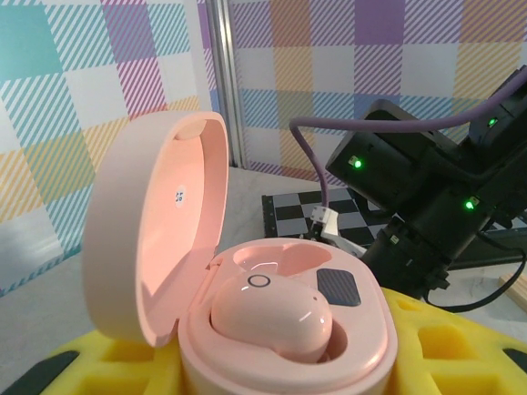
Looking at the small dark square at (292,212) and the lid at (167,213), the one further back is the small dark square.
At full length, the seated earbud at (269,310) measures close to 2.1 centimetres.
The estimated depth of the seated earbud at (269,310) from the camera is 5.8 centimetres.
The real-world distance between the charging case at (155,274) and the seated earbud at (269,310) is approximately 2.8 centimetres.
